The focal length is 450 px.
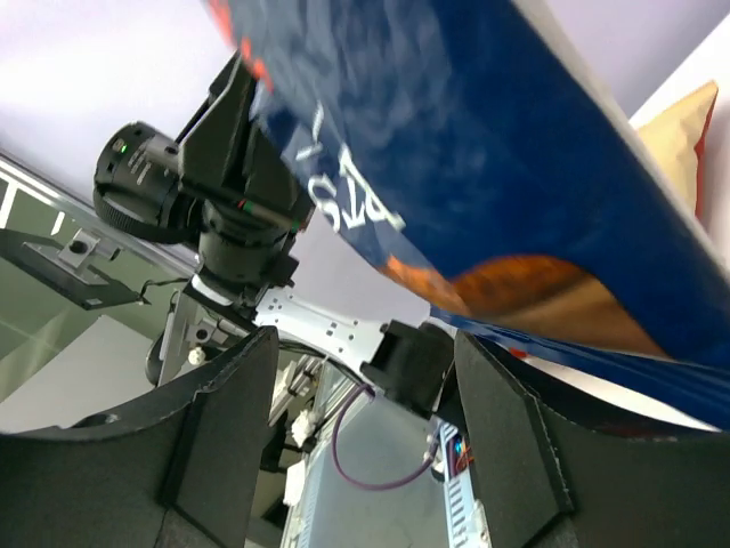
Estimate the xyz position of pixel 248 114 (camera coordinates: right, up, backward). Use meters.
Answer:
(-0.047, 0.063, -0.172)

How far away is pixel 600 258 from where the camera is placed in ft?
0.253

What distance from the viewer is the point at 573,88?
0.064m

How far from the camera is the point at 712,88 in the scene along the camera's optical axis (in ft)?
1.387

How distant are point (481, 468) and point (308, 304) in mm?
440

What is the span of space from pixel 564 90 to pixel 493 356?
2.67 inches

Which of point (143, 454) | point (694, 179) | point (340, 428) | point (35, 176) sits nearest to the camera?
point (143, 454)

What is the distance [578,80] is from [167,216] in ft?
0.867

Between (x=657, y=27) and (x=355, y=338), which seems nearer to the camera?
(x=355, y=338)

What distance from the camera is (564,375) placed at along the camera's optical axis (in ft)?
1.430

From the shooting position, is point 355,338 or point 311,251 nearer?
point 355,338

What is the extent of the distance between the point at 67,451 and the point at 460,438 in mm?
524

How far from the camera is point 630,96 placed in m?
0.620

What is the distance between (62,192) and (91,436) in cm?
84.2

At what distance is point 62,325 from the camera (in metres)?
2.720

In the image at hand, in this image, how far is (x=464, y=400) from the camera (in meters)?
0.135

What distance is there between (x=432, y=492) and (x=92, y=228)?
2.240 ft

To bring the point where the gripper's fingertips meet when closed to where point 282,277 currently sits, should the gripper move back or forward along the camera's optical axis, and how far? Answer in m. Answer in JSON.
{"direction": "forward", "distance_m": 0.192}

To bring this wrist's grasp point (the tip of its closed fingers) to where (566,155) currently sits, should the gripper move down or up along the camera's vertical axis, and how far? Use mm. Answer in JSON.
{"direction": "up", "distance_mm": 39}

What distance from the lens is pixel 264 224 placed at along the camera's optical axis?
258 mm

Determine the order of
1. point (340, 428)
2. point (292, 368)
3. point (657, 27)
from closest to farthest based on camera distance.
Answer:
point (657, 27) → point (340, 428) → point (292, 368)

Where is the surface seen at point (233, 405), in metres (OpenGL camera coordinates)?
(-0.031, -0.029, -0.102)

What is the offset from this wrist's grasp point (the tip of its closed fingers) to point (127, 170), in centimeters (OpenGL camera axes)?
(-14.6, 8.5, -12.1)

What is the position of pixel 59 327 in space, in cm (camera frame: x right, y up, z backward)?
(-190.3, -29.6, -271.5)

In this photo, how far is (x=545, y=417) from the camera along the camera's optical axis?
0.076m

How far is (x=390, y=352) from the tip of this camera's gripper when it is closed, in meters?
0.320
